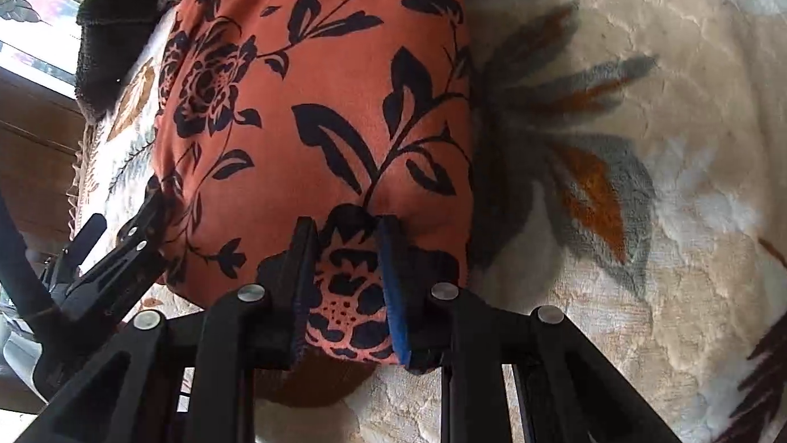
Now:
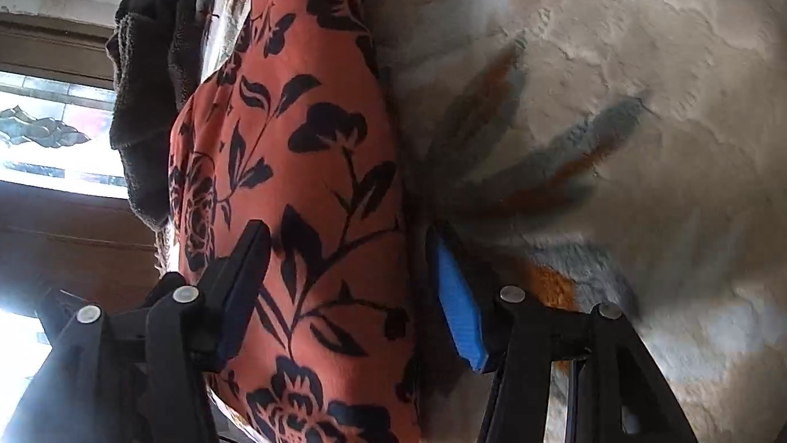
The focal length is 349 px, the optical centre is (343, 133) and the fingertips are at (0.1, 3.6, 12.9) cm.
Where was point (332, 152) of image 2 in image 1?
[444, 20]
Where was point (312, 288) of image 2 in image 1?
[418, 123]
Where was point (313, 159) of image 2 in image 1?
[428, 19]
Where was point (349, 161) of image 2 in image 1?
[454, 32]
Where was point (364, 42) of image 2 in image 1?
out of view
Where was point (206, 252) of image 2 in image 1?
[212, 114]
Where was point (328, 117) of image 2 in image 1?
out of view
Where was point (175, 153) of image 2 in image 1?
[183, 20]
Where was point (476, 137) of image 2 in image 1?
[533, 56]
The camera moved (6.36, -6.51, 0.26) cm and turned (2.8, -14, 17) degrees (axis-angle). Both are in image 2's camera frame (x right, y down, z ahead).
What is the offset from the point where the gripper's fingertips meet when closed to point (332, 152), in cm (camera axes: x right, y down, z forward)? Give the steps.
Match in image 1: (444, 20)
Lens distortion: small
Without the rotation = (444, 20) rotated by (-2.8, 14, -17) degrees = (501, -11)
Shift in x = 501 - 332 = 169 px
Pixels from centre = 501 - 343 = 158 px
Depth = (focal length * move right - pixels from centre * move ahead) / shift = (349 * 6.36 - 158 * 0.26) / 169 = (2219.64 - 41.08) / 169 = 2178.56 / 169 = 12.9 cm
Right of the camera = (x - centre x) * depth / focal length = (332 - 343) * 12.9 / 349 = -0.4 cm
Down from the camera = (y - centre y) * depth / focal length = (152 - 133) * 12.9 / 349 = 0.7 cm
From the fingertips = (right, down, depth) - fingertips = (-0.4, 0.7, 12.9) - (0.1, 3.6, 12.9) = (-0.5, -2.9, 0.0) cm
Would the fingertips close on that exact spot? no
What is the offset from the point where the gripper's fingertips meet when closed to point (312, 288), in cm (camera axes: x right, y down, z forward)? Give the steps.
Match in image 1: (418, 123)
Lens distortion: small
Without the rotation = (418, 123) rotated by (-2.8, 14, -17) degrees = (508, 103)
Shift in x = 508 - 312 = 196 px
Pixels from centre = 508 - 343 = 165 px
Depth = (focal length * move right - pixels from centre * move ahead) / shift = (349 * 6.36 - 165 * 0.26) / 196 = (2219.64 - 42.9) / 196 = 2176.74 / 196 = 11.1 cm
Right of the camera ≈ -1.1 cm
Down from the camera ≈ 5.3 cm
From the fingertips = (right, down, depth) - fingertips = (-1.1, 5.3, 11.1) - (0.1, 3.6, 12.9) = (-1.2, 1.7, -1.8) cm
Would the fingertips close on that exact spot? maybe
